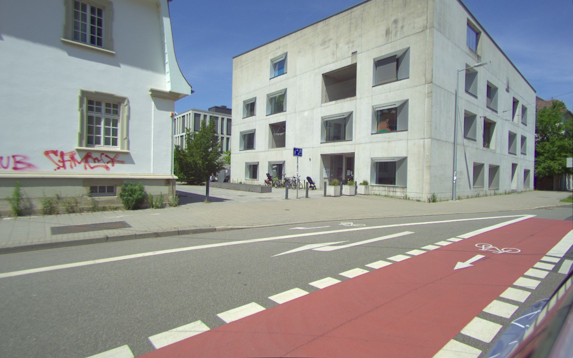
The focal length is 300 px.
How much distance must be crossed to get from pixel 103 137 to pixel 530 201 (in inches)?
985

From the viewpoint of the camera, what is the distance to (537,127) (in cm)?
3706

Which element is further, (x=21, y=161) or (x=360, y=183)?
(x=360, y=183)

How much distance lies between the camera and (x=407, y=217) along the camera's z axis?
38.8ft

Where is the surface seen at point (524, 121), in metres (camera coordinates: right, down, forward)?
(26.91, -5.78, 32.92)

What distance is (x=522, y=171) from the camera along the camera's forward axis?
32.3 m

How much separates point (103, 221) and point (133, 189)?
2.34m

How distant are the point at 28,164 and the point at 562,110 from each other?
5680 cm

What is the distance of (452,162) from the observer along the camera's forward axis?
20.0m

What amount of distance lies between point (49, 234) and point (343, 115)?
20475mm

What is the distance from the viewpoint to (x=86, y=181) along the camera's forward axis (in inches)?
382

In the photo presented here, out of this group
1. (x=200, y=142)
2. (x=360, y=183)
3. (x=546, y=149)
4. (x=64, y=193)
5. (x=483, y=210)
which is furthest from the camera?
(x=546, y=149)

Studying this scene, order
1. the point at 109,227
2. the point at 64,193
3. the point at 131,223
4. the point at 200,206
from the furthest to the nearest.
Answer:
the point at 200,206
the point at 64,193
the point at 131,223
the point at 109,227

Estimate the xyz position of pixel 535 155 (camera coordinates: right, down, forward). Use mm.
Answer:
(30944, -2354, 36314)

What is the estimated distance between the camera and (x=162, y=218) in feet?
29.5

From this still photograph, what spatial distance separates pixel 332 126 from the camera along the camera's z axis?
1032 inches

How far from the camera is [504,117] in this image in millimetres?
27685

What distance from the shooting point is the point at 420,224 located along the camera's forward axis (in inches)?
381

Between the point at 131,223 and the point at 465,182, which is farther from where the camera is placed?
the point at 465,182

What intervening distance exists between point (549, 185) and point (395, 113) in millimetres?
31619

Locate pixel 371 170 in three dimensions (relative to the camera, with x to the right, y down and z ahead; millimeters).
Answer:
(6322, -331, 21182)

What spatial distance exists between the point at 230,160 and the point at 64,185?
26911 millimetres
